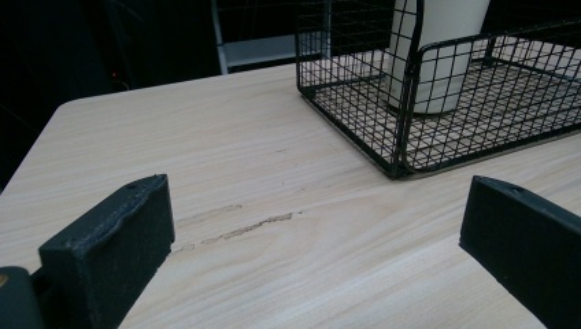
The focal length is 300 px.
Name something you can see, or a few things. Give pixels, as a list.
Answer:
- basket [411,137]

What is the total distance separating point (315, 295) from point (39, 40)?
145.9 centimetres

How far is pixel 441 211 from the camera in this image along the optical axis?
19.6 cm

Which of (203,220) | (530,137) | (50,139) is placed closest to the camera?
(203,220)

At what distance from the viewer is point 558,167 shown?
0.748ft

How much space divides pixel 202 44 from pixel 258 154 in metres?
1.391

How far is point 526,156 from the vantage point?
0.242 meters

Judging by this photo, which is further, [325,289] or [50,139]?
[50,139]

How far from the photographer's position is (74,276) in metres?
0.051

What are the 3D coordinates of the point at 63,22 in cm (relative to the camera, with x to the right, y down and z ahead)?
(-86.2, -54.0, 112.5)

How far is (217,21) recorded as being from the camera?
139.8 centimetres

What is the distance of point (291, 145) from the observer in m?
0.281

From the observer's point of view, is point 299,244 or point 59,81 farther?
point 59,81

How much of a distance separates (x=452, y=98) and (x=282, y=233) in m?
0.231

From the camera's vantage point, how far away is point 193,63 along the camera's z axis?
58.76 inches

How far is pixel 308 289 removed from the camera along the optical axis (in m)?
0.154

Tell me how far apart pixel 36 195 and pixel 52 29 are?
4.073 ft

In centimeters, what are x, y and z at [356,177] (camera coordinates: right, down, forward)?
(5.3, 1.1, 23.3)
